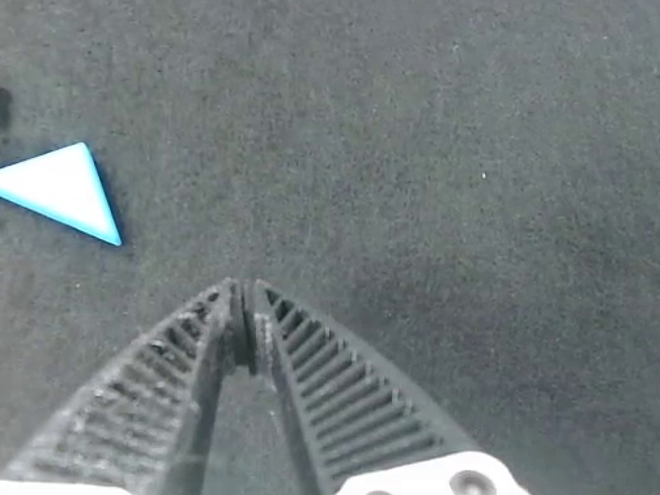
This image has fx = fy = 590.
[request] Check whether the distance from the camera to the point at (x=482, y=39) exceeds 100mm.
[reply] Yes
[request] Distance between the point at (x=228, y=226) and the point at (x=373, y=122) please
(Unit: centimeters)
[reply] approx 6.1cm
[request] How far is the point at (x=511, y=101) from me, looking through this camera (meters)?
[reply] Depth: 0.210m.
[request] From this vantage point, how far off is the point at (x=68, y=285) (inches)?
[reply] Approximately 6.8in.
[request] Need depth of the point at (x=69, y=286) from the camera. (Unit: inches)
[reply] Maybe 6.8in.
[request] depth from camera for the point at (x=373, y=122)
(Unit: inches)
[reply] Its depth is about 7.9in.
